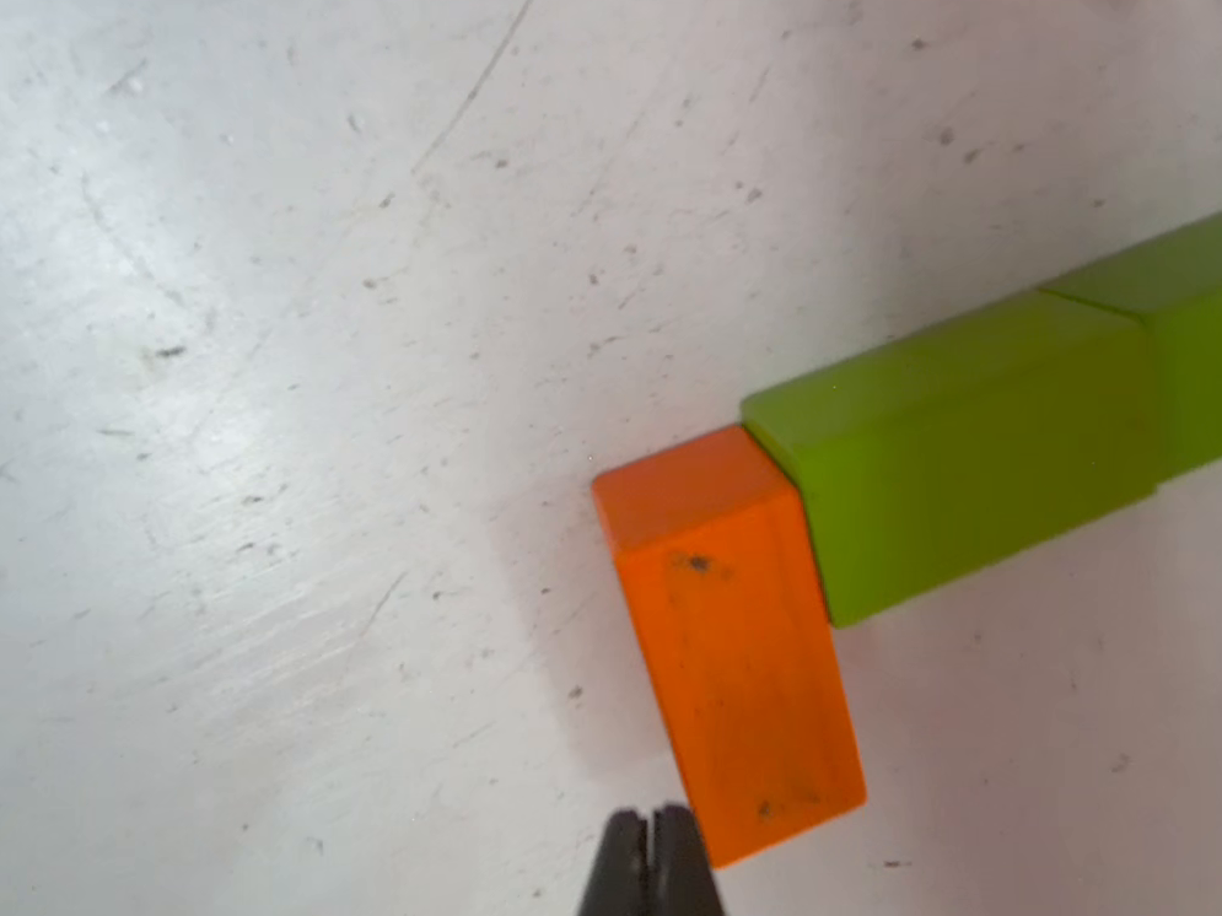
- I need the length of the green block at (963,442). Use centimetres.
- about 6.1 cm
- Give me the width of the skewed orange block at (700,510), please. Use centimetres.
- about 2.9 cm
- Could you estimate how far the skewed orange block at (700,510) is from the camera? Use centimetres.
- about 12.7 cm
- What distance separates the green block at (963,442) from the camera? Use centimetres.
- about 12.9 cm
